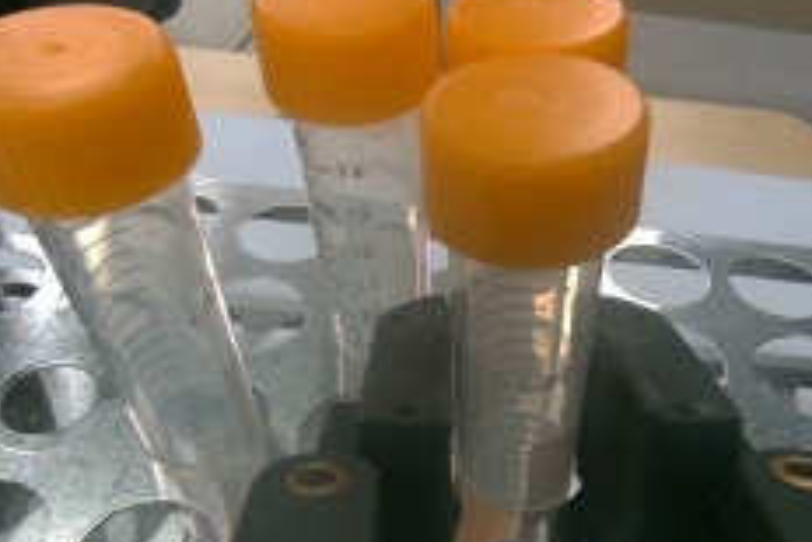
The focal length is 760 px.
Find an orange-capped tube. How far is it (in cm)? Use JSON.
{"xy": [540, 12], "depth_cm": 8.5}
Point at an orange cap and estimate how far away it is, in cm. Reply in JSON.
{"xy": [61, 92], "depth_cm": 6.4}
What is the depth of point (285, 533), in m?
0.07
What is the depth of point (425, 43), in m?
0.09
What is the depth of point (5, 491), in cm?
10.3
